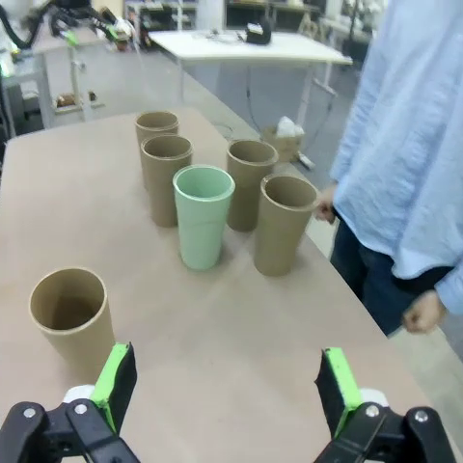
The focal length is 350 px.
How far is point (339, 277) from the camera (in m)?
0.597
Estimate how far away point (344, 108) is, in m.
3.686
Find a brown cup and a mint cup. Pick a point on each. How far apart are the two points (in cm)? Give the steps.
Brown cup: at (253, 158), depth ≈ 60.7 cm
Mint cup: at (204, 187), depth ≈ 54.8 cm
Offset in the image plane ≈ 11.0 cm
Depth offset = 60.7 - 54.8 = 5.9 cm
Distance = sqrt(offset in the image plane^2 + depth offset^2) = sqrt(11.0^2 + 5.9^2) = 12.5 cm
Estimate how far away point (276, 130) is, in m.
2.610
